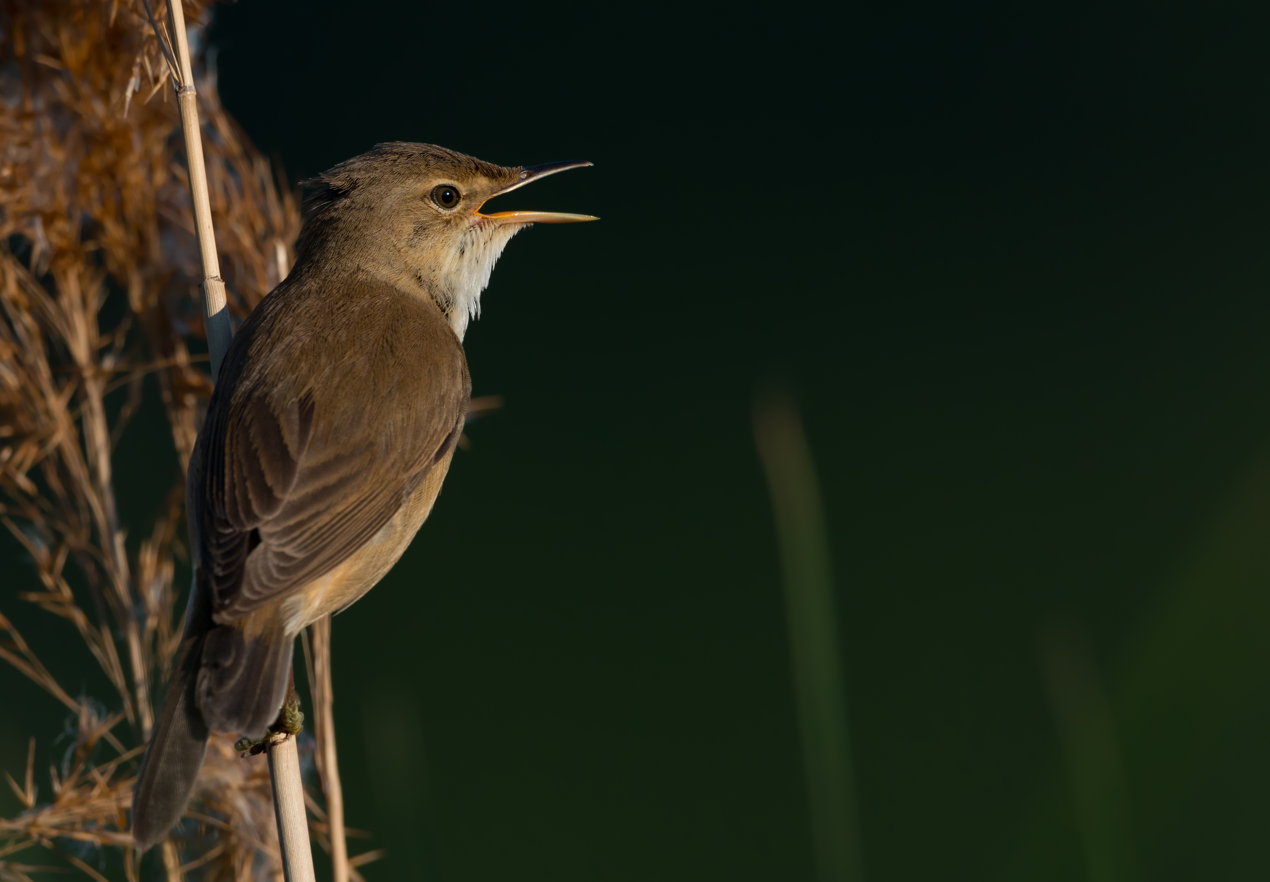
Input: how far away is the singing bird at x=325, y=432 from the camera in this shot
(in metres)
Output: Roughly 0.27 metres.
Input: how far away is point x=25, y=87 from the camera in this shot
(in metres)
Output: Roughly 0.30 metres.
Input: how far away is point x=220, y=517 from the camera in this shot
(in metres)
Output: Roughly 0.27 metres.
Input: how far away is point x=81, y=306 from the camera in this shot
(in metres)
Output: Roughly 0.31 metres.
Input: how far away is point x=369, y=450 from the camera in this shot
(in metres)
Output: Roughly 0.28 metres.
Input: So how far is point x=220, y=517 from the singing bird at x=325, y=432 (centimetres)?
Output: Close to 2 centimetres.
